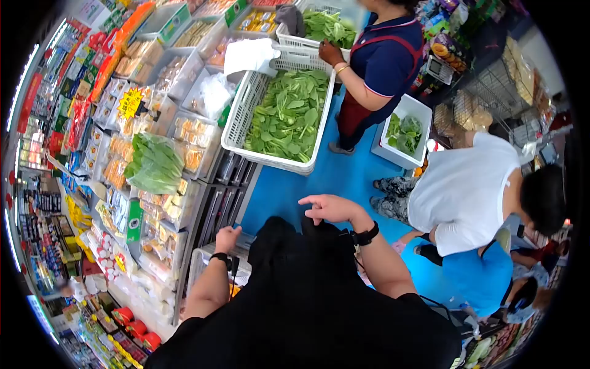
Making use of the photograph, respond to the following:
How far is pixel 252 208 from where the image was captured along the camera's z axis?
1.691m

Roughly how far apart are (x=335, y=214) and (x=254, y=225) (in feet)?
4.465

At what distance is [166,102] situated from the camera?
74.1 cm

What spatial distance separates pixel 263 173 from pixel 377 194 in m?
1.046

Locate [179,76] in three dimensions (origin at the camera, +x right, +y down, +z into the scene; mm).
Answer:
(-605, -548, 796)

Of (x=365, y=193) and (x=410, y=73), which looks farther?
(x=365, y=193)

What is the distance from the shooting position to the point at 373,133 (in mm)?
1518

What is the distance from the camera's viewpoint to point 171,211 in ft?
2.647

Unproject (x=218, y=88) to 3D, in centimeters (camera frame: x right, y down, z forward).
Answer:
(-35.9, -43.9, 81.5)

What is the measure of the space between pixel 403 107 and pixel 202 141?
1.705 meters

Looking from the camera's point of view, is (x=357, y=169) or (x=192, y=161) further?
(x=357, y=169)

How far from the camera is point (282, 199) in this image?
5.612 feet

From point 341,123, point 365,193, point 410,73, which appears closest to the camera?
point 410,73

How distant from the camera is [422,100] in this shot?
139.0 cm

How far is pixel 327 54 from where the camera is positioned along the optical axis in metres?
0.608

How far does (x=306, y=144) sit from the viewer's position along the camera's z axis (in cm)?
94.4

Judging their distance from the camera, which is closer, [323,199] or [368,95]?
[323,199]

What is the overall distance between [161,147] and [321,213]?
727 mm

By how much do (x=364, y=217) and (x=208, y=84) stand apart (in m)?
0.907

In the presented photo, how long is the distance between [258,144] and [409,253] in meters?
1.717

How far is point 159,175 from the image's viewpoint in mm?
697

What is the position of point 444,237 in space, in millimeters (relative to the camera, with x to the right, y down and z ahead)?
(549, 216, 476)

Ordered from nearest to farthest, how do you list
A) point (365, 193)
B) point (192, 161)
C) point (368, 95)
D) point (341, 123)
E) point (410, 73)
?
1. point (410, 73)
2. point (368, 95)
3. point (192, 161)
4. point (341, 123)
5. point (365, 193)
